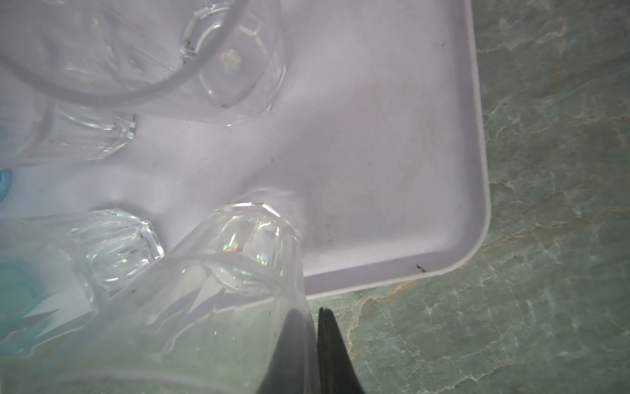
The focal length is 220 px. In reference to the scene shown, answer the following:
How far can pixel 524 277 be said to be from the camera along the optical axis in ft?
0.49

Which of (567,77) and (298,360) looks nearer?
(298,360)

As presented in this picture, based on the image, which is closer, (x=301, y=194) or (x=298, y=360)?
(x=298, y=360)

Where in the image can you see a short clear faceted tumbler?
(249, 245)

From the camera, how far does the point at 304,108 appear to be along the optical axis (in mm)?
137

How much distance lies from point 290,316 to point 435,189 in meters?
0.11

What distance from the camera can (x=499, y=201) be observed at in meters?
0.14

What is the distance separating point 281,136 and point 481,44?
0.13 meters

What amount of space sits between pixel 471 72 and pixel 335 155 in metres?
0.09

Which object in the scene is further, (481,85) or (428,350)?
(428,350)

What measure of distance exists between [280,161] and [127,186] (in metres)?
0.10

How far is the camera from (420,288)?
15.4 centimetres

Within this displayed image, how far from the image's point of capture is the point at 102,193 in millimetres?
149

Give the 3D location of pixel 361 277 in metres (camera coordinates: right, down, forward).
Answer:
(0.035, 0.051, 0.145)

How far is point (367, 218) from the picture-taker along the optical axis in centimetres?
14.5

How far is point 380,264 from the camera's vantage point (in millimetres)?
149

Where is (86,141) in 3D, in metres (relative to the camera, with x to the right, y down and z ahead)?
(-0.145, -0.033, 0.144)

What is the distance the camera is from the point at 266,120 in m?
0.14
